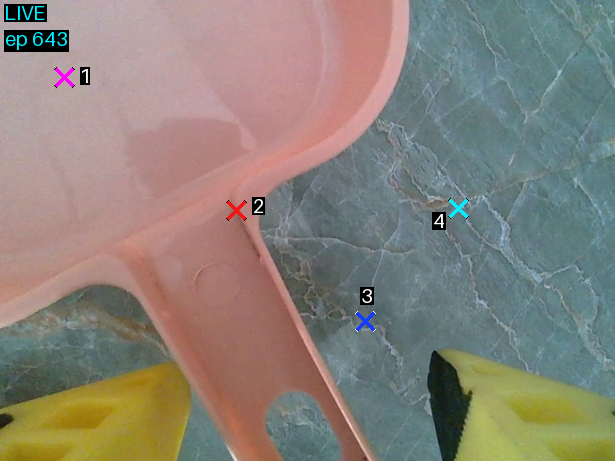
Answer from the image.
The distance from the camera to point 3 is 0.125 m.
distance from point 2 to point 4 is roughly 0.084 m
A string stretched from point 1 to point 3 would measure 0.110 m.
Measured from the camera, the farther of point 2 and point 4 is point 4.
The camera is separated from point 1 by 0.094 m.
